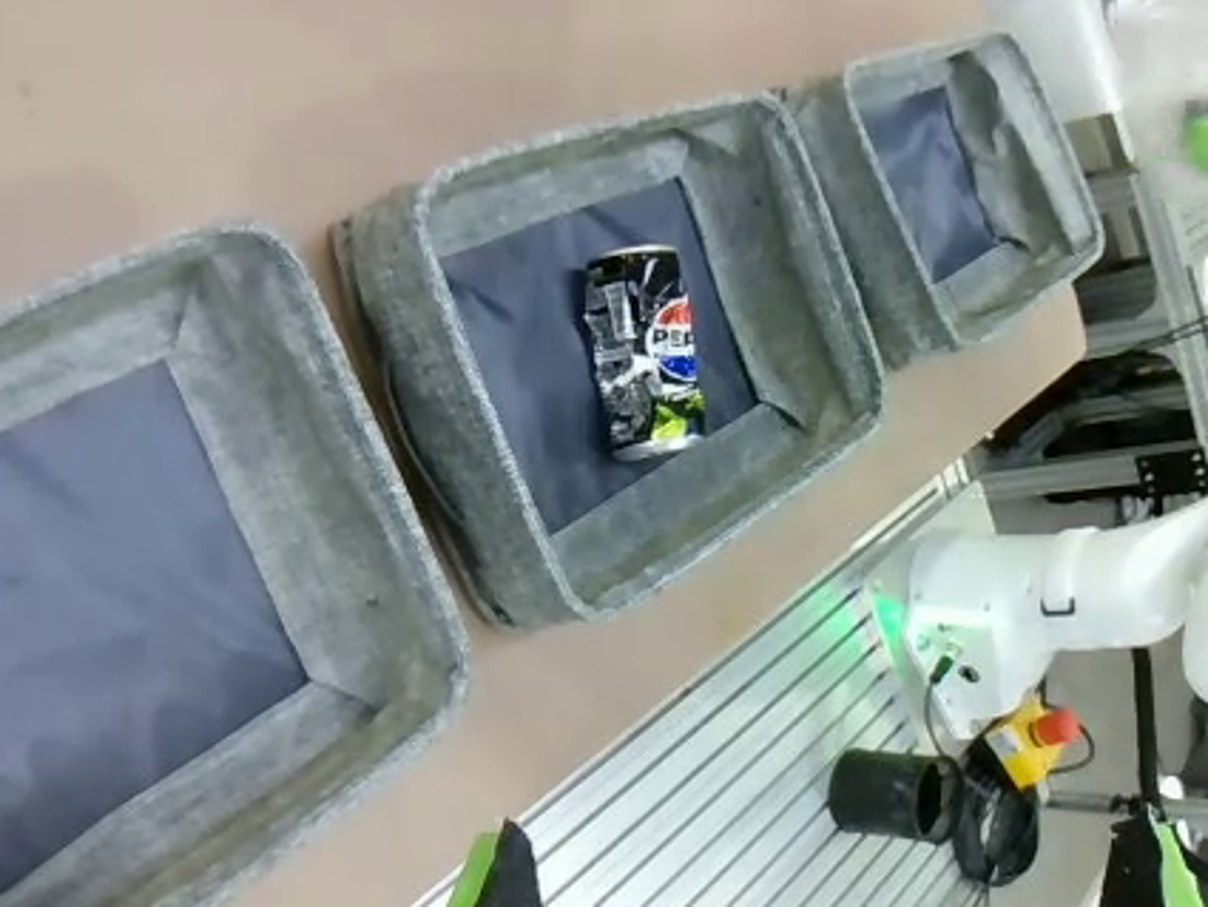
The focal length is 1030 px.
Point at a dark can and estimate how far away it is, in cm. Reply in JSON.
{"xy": [635, 302], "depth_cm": 53.7}
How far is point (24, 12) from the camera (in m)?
0.325
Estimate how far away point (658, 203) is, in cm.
59.6
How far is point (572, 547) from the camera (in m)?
0.546
